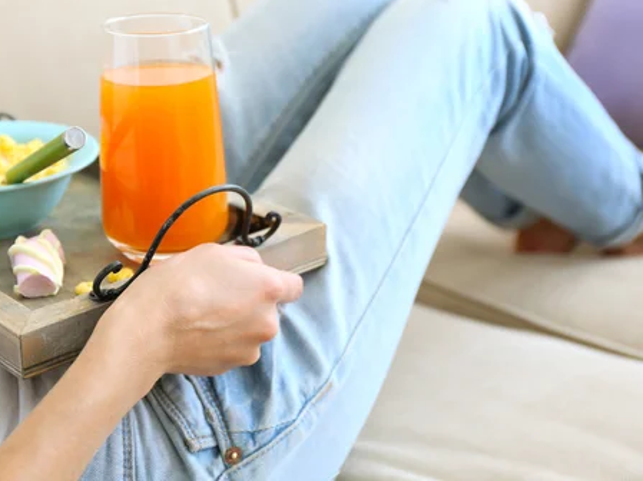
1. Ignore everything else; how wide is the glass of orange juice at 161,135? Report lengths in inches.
2.8
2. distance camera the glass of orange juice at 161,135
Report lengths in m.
0.779
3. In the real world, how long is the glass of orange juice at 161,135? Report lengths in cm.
14.5
